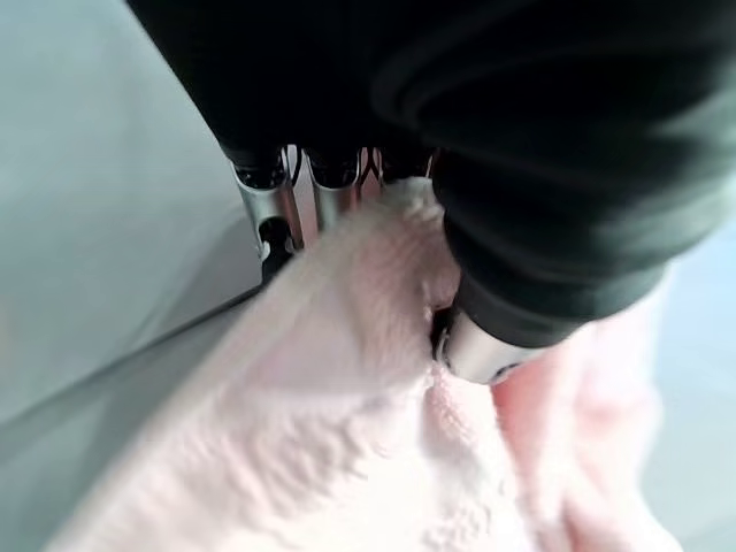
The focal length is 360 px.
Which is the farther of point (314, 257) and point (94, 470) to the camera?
point (94, 470)

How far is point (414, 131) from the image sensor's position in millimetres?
73

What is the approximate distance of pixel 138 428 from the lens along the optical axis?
10.46 inches

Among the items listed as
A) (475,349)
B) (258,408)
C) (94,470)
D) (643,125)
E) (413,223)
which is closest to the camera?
(643,125)

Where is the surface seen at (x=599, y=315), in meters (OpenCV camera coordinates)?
(0.048, 0.004, 0.077)

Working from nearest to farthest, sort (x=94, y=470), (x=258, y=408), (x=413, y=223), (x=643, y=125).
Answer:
1. (x=643, y=125)
2. (x=413, y=223)
3. (x=258, y=408)
4. (x=94, y=470)

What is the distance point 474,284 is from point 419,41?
0.167 feet

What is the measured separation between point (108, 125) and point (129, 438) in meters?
0.22

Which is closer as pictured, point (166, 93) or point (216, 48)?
point (216, 48)

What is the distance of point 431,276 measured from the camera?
139mm

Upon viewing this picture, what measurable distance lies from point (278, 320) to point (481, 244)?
0.10m

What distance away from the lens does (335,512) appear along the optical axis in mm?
176

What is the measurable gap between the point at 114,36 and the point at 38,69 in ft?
0.12

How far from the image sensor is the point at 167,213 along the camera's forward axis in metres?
0.19

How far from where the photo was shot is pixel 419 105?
0.203 ft

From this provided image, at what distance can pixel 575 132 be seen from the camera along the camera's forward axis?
0.05 m

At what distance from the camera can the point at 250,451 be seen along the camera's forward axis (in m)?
0.16

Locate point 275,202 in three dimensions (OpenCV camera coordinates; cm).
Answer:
(-3.8, -3.6, 13.6)

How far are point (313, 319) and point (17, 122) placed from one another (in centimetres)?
16.4

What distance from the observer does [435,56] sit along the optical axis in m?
0.05

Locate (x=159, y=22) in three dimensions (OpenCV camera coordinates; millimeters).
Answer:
(-38, -49, 63)

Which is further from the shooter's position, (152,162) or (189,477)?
(152,162)
